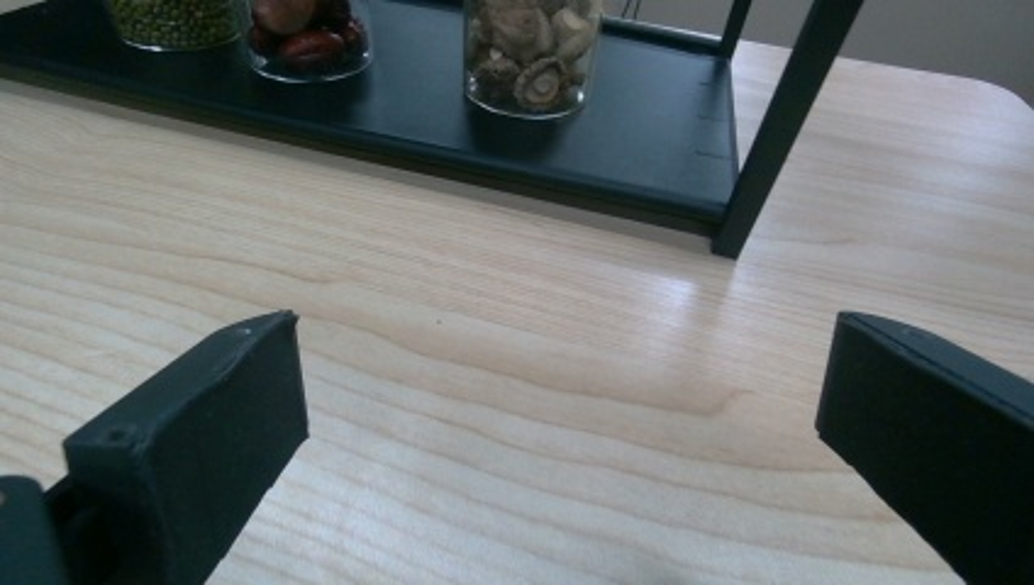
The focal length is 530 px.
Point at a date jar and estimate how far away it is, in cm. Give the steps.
Position in the image: (306, 35)
Edges: (247, 41), (369, 41)
Size in the image = 369 - 247 = 122 px
Real size ≈ 5.8 cm
Distance = focal length × real size / size in the image = 530 × 5.8 / 122 = 25.2 cm
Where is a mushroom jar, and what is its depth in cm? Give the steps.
Position in the image: (532, 37)
Edges: (467, 59), (591, 59)
Size in the image = 591 - 467 = 124 px
Real size ≈ 5.8 cm
Distance = focal length × real size / size in the image = 530 × 5.8 / 124 = 24.8 cm
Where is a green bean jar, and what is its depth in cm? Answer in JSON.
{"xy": [159, 25], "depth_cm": 26.6}
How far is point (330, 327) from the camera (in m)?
0.161
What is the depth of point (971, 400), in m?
0.066
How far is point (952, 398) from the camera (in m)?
0.068
